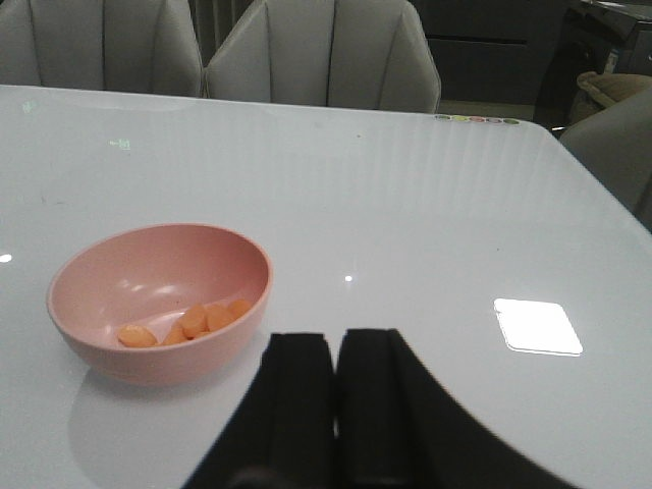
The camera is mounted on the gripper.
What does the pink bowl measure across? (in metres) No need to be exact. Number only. 0.12
